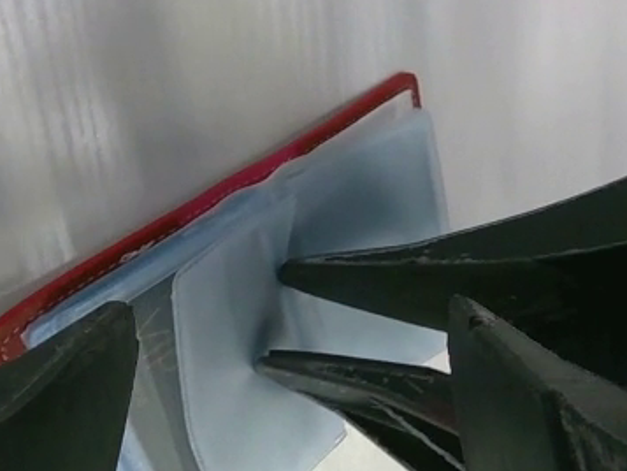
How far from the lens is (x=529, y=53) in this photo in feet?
0.91

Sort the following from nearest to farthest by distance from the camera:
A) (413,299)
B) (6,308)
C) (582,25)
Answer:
(6,308), (413,299), (582,25)

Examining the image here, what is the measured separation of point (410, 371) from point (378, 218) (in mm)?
61

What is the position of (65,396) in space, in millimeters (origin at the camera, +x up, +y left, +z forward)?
(-25, 38, 103)

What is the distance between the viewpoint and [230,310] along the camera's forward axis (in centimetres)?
19.0

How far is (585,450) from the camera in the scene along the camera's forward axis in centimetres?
8.0

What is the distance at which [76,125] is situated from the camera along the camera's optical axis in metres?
0.16

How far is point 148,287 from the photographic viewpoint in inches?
6.69

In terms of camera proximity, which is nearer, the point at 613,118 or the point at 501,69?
the point at 501,69

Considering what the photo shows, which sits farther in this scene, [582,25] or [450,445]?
[582,25]

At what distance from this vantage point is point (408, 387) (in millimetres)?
172

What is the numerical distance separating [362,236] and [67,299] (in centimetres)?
9.6

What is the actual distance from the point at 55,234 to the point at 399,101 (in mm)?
118

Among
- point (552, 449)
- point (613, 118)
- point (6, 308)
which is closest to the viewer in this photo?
point (552, 449)

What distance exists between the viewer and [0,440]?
8.1cm

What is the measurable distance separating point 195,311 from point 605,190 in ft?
0.35

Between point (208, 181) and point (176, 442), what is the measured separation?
7.3 centimetres

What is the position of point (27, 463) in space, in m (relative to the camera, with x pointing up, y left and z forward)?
(-0.030, 0.038, 0.089)

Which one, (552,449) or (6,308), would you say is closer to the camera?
(552,449)

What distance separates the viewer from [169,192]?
0.589 ft

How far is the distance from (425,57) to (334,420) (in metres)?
0.13

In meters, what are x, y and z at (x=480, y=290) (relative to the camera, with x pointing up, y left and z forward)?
(-0.015, -0.044, 0.186)

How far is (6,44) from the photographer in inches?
5.60
